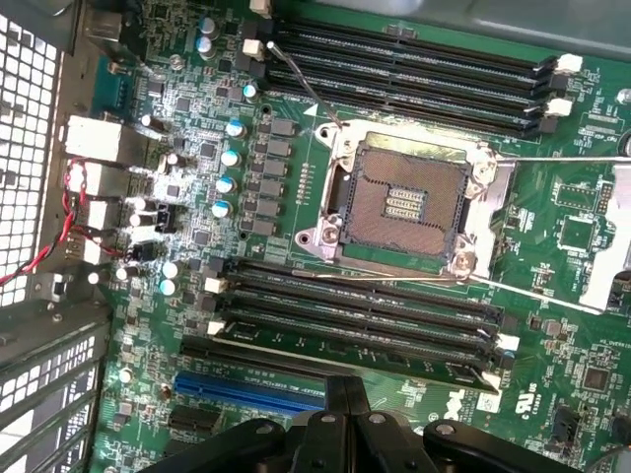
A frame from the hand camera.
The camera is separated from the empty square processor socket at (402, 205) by 0.204 m.
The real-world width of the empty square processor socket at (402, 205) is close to 0.058 m.
